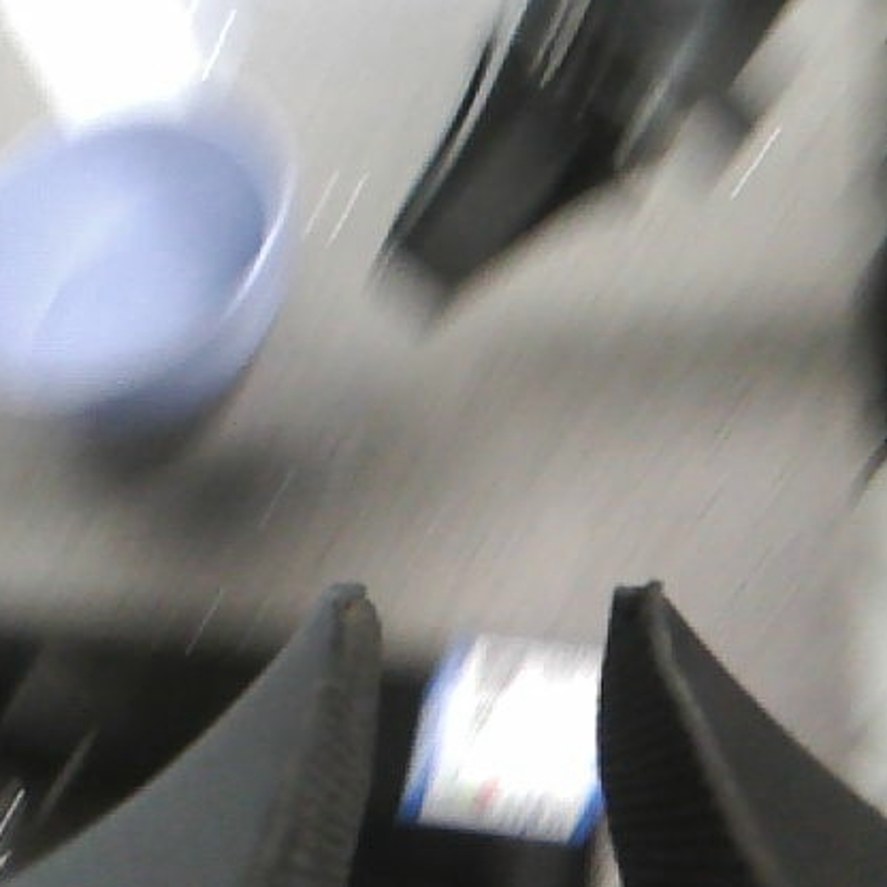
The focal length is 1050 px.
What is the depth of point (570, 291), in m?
0.501
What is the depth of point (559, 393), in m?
0.468
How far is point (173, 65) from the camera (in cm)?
63.2
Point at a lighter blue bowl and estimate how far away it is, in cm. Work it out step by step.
Position in the image: (111, 276)
Edges: (80, 419), (142, 116)
Size in the image = sqrt((142 - 80)^2 + (419 - 116)^2) = 309 px
Real size: about 15.0 cm
Depth = focal length * real size / size in the image = 1050 * 15.0 / 309 = 51.0 cm
